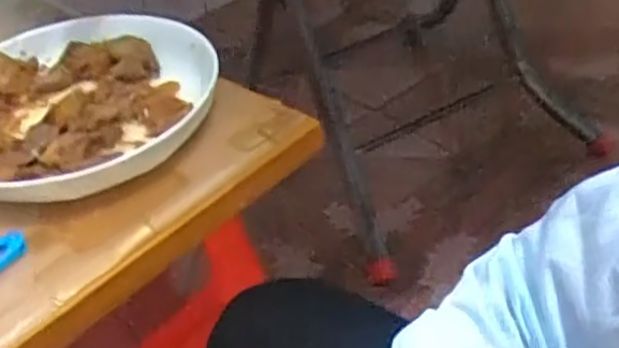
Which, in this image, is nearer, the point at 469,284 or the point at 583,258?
the point at 583,258

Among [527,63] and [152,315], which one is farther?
[527,63]

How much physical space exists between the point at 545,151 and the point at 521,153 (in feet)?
0.152

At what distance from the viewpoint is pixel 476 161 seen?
1317 mm

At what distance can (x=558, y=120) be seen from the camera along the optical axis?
1.271 meters

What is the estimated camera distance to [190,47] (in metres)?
0.592

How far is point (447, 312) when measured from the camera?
0.325 metres

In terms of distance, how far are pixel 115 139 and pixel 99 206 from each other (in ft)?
0.218

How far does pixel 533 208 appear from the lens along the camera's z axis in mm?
1396

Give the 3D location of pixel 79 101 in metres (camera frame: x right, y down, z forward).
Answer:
(-0.168, -0.053, 0.536)

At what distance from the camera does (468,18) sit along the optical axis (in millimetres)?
996

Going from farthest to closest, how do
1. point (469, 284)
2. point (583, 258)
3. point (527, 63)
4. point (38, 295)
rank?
point (527, 63), point (38, 295), point (469, 284), point (583, 258)

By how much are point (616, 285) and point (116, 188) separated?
31.5 centimetres

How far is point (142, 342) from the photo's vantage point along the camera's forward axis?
81.6 centimetres

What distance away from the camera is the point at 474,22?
3.385ft

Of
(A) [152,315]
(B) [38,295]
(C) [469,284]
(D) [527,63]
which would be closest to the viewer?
(C) [469,284]

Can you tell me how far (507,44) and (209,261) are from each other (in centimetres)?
67.8

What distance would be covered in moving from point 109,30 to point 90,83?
55 mm

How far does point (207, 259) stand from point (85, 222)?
31.7cm

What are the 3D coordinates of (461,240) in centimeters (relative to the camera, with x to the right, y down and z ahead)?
(24.5, 10.6, 113.5)

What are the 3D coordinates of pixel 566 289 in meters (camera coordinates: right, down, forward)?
(0.109, 0.049, 0.296)

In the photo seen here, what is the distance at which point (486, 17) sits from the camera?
104.2cm
